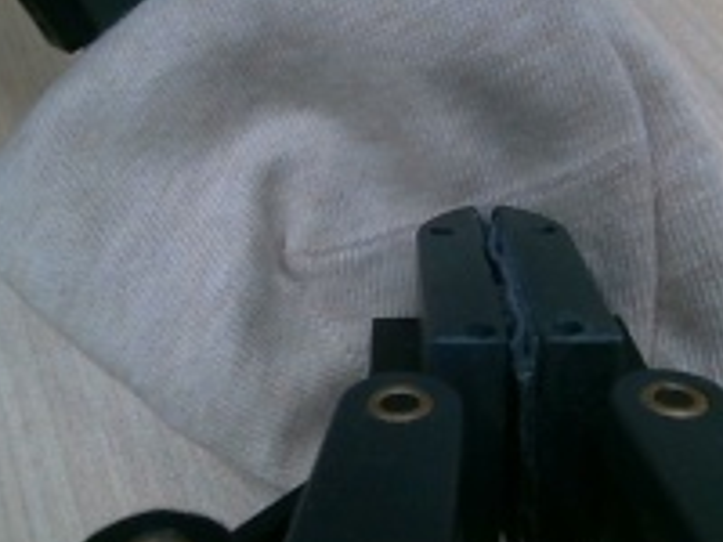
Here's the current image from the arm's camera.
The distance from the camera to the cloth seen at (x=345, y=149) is 0.092m.
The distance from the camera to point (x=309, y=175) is 0.094m.
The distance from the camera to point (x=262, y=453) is 0.096m.
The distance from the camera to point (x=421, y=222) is 0.096m.
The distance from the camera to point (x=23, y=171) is 0.089m.
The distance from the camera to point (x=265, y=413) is 0.094m.
